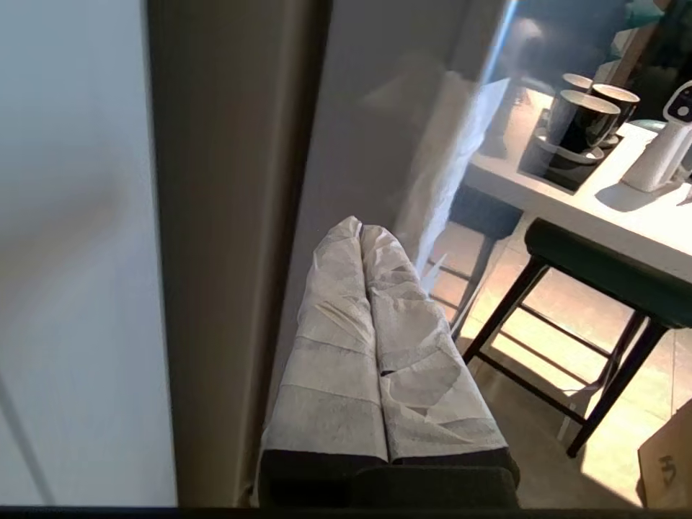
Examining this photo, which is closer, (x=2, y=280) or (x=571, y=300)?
(x=2, y=280)

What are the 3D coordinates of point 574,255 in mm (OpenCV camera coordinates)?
(529, -9, 1113)

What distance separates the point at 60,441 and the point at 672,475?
161.4cm

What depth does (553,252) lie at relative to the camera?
44.62 inches

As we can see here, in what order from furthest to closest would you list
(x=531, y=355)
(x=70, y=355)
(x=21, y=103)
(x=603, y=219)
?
(x=531, y=355)
(x=603, y=219)
(x=70, y=355)
(x=21, y=103)

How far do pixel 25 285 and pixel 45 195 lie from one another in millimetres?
32

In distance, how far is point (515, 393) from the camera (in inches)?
61.73

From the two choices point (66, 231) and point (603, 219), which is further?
point (603, 219)

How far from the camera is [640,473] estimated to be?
143.1 cm

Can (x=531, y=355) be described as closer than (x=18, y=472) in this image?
No

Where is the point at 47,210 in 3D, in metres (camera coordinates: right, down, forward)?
(-0.103, -0.017, 0.155)

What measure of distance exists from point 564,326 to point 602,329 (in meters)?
0.174

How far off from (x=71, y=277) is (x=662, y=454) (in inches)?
66.69

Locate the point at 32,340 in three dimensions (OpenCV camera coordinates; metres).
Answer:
(-0.116, 0.030, 0.165)

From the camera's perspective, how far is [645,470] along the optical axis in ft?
4.728

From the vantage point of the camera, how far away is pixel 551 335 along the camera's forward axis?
1839mm

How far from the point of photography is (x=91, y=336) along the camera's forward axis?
0.633 ft

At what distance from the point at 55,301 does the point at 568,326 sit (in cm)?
202.6

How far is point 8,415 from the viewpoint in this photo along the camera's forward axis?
0.544 feet

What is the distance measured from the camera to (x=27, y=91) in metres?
0.135

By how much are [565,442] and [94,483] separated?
1527 mm

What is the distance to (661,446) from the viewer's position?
1417 millimetres

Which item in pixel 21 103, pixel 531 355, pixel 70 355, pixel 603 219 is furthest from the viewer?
pixel 531 355
